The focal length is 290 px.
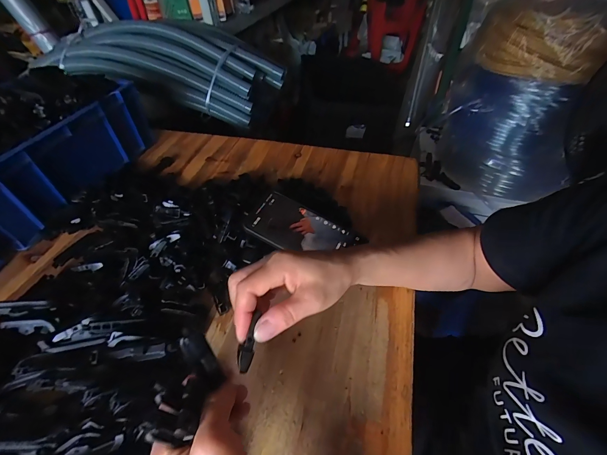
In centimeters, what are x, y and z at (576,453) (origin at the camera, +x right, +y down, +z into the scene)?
(15.5, 12.8, 16.6)

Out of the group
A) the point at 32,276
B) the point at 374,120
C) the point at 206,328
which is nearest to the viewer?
the point at 206,328

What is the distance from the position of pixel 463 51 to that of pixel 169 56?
85.7 cm

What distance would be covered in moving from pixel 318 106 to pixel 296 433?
1318mm

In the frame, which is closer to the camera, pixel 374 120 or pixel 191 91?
pixel 191 91

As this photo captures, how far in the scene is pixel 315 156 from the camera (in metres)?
0.57

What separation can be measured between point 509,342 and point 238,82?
0.77 meters

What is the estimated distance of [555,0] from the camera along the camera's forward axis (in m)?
0.61

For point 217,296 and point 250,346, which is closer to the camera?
point 250,346

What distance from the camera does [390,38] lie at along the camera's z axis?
210.5 cm

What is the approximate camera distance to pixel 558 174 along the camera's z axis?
0.76 metres

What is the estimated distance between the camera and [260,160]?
0.57 m

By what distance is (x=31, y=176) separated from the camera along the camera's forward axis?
16.61 inches

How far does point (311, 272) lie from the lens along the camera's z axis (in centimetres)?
25.2

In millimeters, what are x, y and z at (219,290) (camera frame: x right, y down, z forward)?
(-107, 81, 372)

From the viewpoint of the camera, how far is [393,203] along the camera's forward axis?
1.560 ft

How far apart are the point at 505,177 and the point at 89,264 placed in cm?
96.1

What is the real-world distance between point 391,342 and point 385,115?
1089 mm

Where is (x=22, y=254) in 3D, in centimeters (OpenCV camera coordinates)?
(-41.9, 4.1, 43.6)

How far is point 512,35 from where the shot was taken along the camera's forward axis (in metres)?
0.64

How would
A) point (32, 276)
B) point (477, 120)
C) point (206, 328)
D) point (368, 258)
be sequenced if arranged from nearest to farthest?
point (368, 258) → point (206, 328) → point (32, 276) → point (477, 120)

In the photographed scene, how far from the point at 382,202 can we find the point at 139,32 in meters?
0.74

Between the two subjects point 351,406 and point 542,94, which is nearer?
point 351,406
